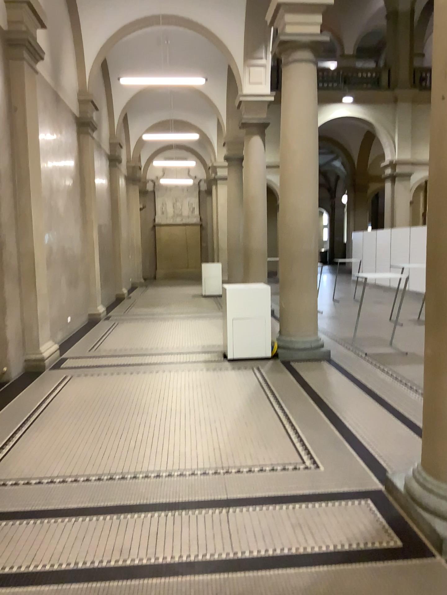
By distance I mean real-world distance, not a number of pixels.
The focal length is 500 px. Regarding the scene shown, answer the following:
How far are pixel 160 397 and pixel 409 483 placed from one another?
2716 millimetres

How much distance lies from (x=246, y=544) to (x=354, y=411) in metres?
2.17

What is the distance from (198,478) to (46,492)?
3.18ft

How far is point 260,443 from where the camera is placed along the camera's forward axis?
3.83 meters

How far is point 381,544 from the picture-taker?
2523 mm

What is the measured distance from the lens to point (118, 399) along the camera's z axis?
16.1 ft

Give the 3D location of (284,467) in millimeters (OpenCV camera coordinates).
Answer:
(426, 1223, 3438)

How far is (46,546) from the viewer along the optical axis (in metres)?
2.59

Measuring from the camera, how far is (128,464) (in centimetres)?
353

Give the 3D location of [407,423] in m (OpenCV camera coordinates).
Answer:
(1.56, 1.12, 4.20)

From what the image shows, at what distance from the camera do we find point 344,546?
2523 millimetres

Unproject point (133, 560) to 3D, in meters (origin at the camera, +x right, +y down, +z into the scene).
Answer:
(-0.45, 1.34, 2.46)

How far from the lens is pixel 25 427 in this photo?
422cm

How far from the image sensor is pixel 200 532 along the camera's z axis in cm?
269

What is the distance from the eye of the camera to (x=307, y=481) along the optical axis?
3.23 meters
